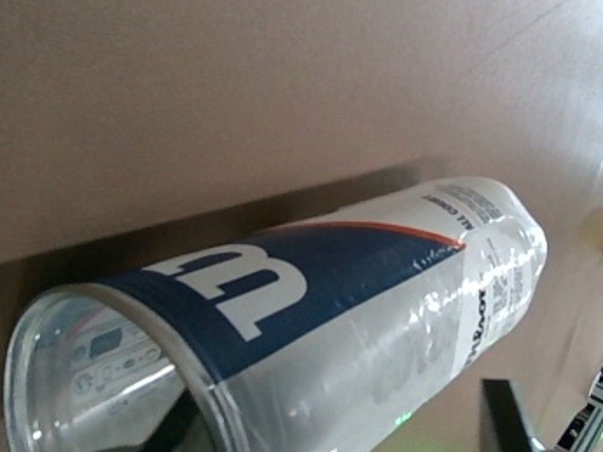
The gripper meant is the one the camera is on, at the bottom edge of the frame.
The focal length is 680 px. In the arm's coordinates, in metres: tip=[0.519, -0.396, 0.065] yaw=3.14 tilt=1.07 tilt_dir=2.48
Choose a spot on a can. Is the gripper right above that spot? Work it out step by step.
Can: at (352, 309)
Where the gripper would land: (334, 423)
Gap right in the image: about 0.025 m
Gap up in the image: about 0.011 m
Image right, in the arm's axes = (cos(yaw), sin(yaw)) = (cos(3.14), sin(3.14)) = (-1.000, 0.002)
Image up, in the arm's axes = (-sin(yaw), cos(yaw)) = (-0.002, -1.000)
Move = gap right * image right + gap up * image up = 0.025 * (-1.000, 0.002) + 0.011 * (-0.002, -1.000) = (-0.025, -0.011) m
New position = tip + move = (0.519, -0.396) + (-0.025, -0.011) = (0.494, -0.407) m
Distance to move = sqrt((-0.025)^2 + (-0.011)^2) = 0.027 m
Lined up (within 0.02 m)? 0.027 >= 0.02, so no
